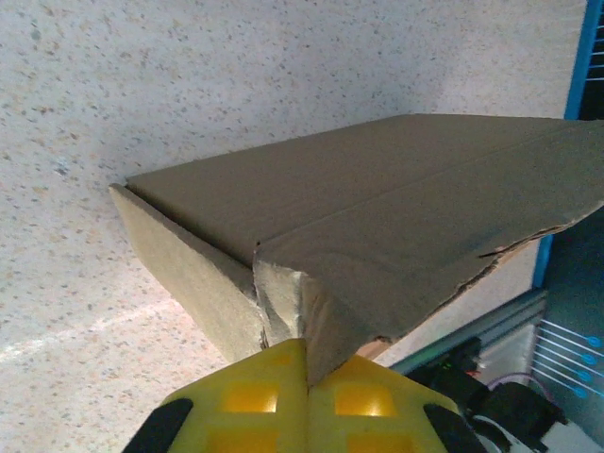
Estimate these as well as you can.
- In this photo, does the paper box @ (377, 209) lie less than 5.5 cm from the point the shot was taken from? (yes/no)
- No
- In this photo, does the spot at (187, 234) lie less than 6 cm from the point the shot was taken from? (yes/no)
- No
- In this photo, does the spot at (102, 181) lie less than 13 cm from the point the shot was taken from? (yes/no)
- No
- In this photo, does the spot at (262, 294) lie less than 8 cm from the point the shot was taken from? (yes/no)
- No
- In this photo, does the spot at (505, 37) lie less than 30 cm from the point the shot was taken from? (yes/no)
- No
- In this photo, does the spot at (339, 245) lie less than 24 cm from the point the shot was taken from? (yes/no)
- Yes
